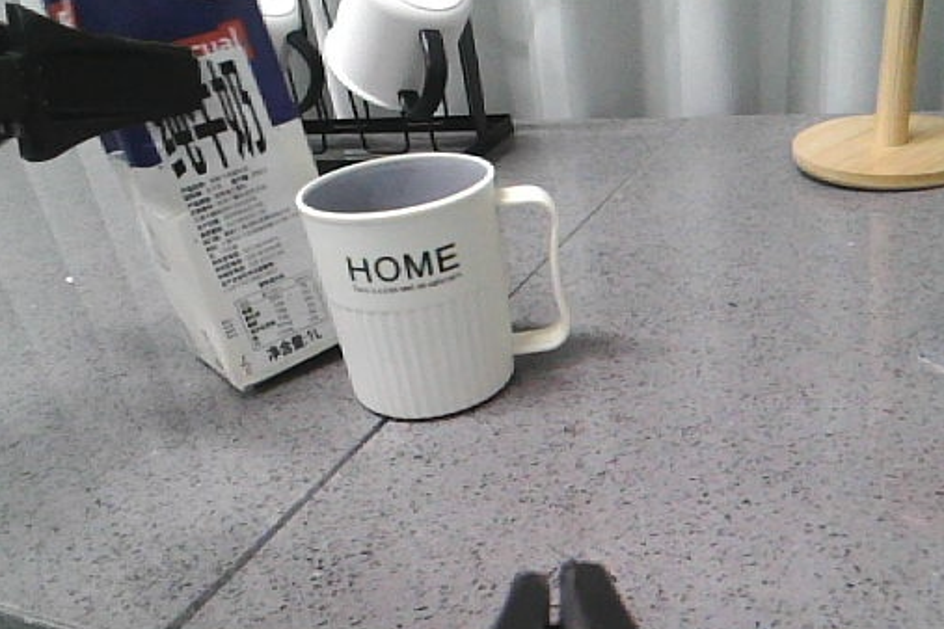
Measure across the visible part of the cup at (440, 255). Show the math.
Real size ≈ 11.4 cm
Endpoints: (410, 155), (485, 399)
Size in pixels = √((485 − 410)² + (399 − 155)²) = 255 px
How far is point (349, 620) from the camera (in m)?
0.296
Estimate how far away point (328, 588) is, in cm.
31.1
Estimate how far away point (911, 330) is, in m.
0.421
